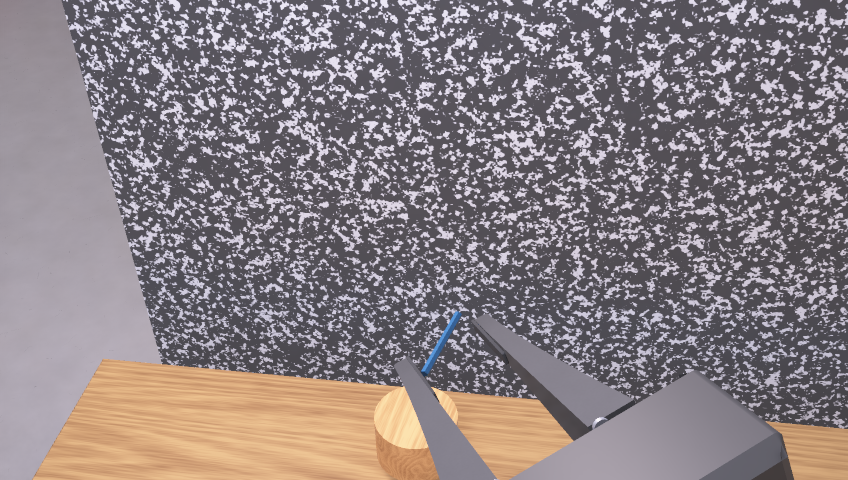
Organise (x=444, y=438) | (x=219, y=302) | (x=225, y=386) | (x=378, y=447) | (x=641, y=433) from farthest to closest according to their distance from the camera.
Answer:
(x=219, y=302)
(x=225, y=386)
(x=378, y=447)
(x=444, y=438)
(x=641, y=433)

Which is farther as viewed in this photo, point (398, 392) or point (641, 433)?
point (398, 392)

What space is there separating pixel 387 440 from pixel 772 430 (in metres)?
0.388

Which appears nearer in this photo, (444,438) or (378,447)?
(444,438)

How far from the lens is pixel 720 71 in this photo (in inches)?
23.14

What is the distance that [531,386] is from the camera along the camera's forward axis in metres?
0.308

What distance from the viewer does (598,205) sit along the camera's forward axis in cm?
66.4

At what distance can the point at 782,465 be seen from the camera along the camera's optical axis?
221 mm

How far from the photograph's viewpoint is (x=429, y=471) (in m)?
0.598

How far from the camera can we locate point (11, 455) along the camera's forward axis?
1.406 meters

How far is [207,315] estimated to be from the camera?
793mm

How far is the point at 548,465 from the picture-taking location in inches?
9.56

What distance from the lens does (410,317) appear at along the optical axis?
0.760 meters

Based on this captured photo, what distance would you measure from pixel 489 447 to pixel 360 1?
0.310 metres

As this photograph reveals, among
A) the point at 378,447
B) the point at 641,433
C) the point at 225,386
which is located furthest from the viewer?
the point at 225,386

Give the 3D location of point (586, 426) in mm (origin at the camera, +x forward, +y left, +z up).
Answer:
(262, -46, -53)

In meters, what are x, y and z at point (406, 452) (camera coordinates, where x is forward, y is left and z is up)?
(0.585, 0.011, -0.136)

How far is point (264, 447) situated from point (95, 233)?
4.425ft

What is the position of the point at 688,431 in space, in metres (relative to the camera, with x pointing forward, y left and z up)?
(0.234, -0.068, -0.049)

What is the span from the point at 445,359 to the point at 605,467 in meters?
0.552

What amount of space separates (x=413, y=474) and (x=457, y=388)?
210mm

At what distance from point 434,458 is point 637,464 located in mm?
70
